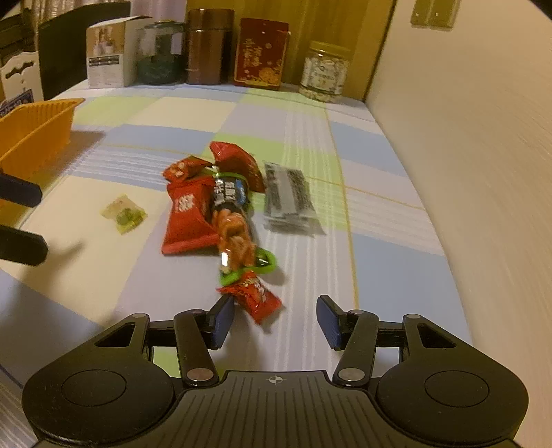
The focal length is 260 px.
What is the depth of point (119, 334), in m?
0.07
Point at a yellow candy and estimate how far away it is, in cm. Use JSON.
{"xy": [124, 214], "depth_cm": 19.9}
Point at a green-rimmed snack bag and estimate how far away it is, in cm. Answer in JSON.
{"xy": [235, 224], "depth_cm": 18.6}
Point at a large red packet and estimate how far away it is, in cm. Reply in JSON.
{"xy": [188, 221], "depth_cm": 18.8}
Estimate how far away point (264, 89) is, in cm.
52.2
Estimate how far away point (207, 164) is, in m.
0.26
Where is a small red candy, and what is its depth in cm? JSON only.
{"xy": [257, 296], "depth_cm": 16.0}
